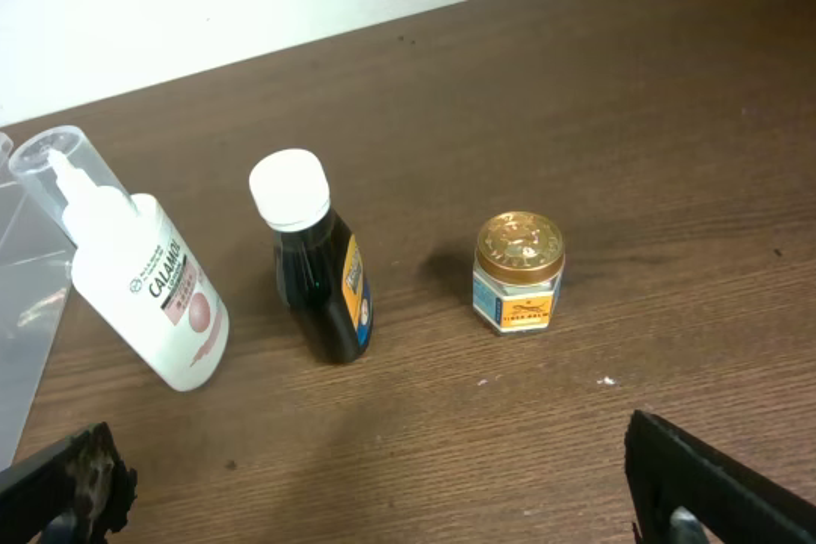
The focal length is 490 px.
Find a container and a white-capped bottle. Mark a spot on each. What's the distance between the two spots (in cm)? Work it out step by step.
Container: pixel (517, 263), depth ≈ 21.7 cm
White-capped bottle: pixel (141, 281), depth ≈ 21.3 cm
Difference across the image ≈ 16.5 cm
Depth difference = 21.7 − 21.3 = 0.4 cm
Distance = √(difference across the image² + depth difference²) = √(16.5² + 0.4²) = 16.5 cm
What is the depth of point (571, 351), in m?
0.24
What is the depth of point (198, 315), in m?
0.25
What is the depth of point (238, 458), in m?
0.24
